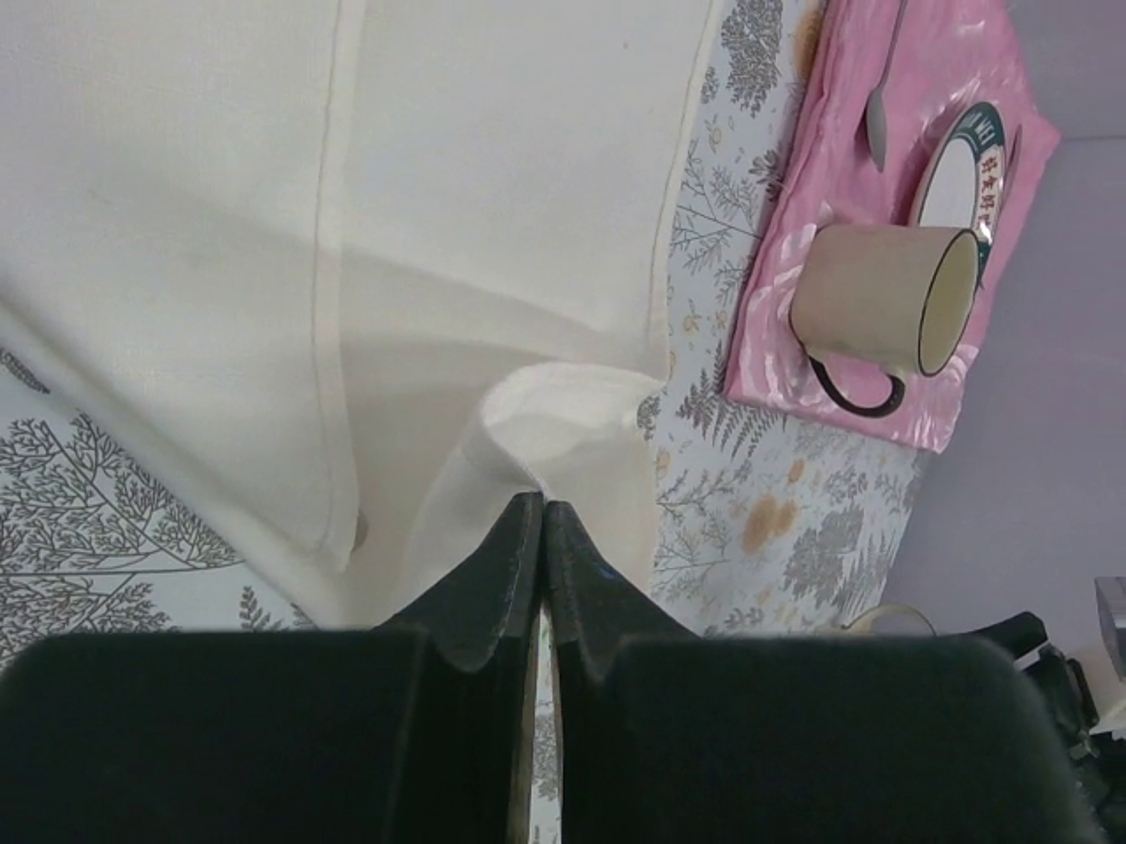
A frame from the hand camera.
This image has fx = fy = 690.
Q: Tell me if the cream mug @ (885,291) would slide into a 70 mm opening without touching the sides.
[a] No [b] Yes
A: [a] No
